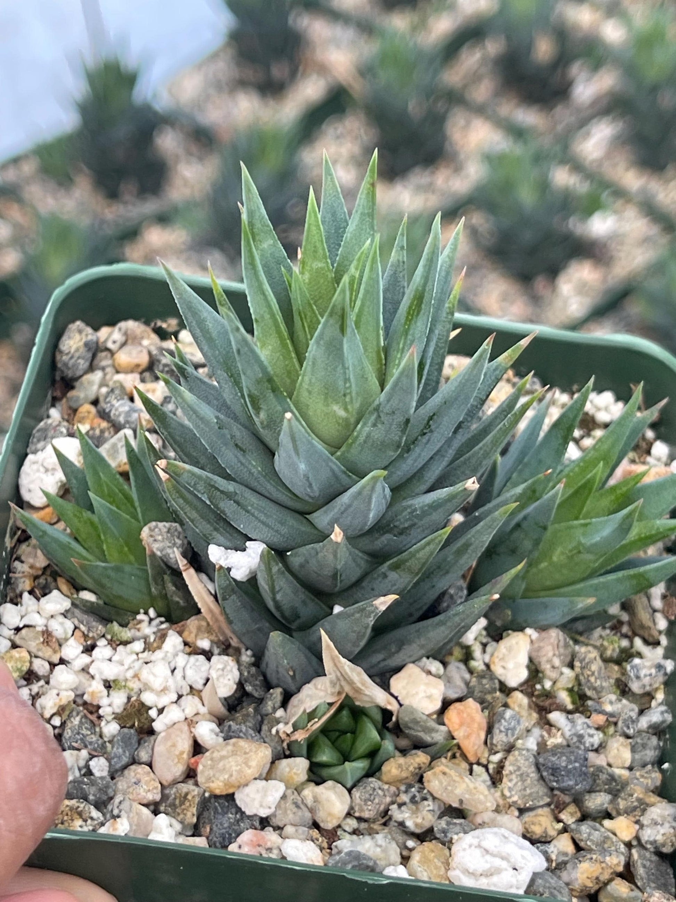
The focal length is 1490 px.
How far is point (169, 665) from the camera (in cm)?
21.5
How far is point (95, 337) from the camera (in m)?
0.25
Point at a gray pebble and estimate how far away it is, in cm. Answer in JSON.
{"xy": [76, 350], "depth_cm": 25.0}
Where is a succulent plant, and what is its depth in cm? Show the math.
Location: (336, 440)
Edge pixels: (325, 162), (358, 664)
Apparent size = √((358 − 325)² + (664 − 162)²) = 503 px
Physical size ≈ 6.5 cm
Depth = focal length × physical size ÷ apparent size = 1490 × 6.5 ÷ 503 = 19.3 cm
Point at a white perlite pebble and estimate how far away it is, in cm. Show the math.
Location: (494, 860)
Edge pixels: (451, 858), (546, 864)
Apparent size = √((546 − 451)² + (864 − 858)²) = 95 px
Physical size ≈ 1.3 cm
Depth = focal length × physical size ÷ apparent size = 1490 × 1.3 ÷ 95 = 20.4 cm
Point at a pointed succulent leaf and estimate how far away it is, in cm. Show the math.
Location: (269, 317)
Edge pixels: (241, 222), (290, 395)
Apparent size = √((290 − 241)² + (395 − 222)²) = 180 px
Physical size ≈ 2.2 cm
Depth = focal length × physical size ÷ apparent size = 1490 × 2.2 ÷ 180 = 18.2 cm
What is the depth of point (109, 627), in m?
0.22
